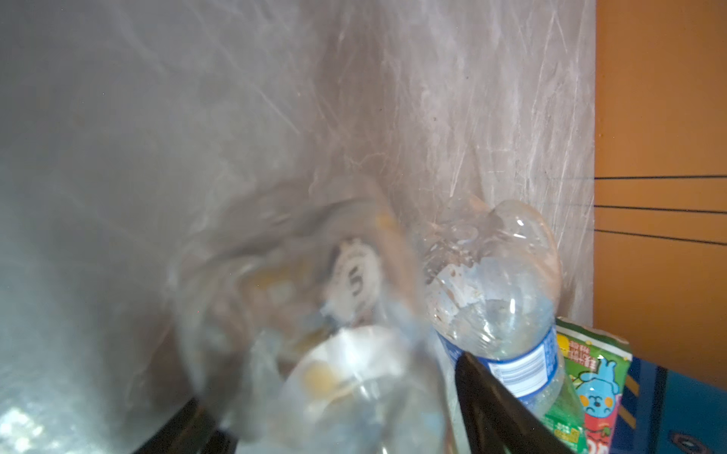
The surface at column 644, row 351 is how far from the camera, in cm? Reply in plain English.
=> It's 38.0 cm away.
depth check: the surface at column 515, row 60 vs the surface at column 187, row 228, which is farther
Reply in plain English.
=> It's the surface at column 515, row 60.
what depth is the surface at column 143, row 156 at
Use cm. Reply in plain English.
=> About 7.5 cm.
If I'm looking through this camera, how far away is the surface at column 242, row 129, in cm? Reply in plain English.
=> Approximately 8.9 cm.
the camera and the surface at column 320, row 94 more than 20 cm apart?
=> No
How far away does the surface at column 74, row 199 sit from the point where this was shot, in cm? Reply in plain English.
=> About 6.8 cm.
